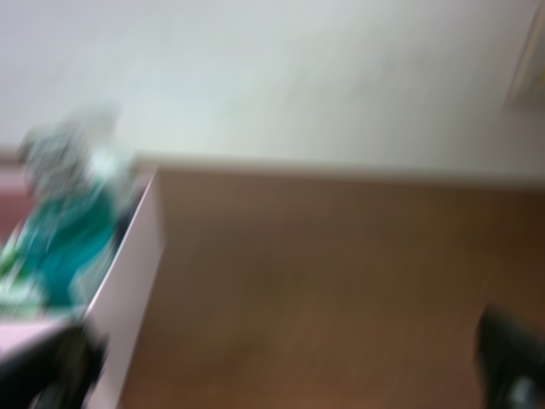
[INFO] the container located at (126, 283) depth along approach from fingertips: 15.2 centimetres.
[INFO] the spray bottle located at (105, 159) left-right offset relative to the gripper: 13.5 centimetres to the left.
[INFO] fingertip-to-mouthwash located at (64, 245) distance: 17.5 centimetres.
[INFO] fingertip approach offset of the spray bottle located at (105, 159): 21.2 centimetres.
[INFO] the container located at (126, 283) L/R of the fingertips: Left.
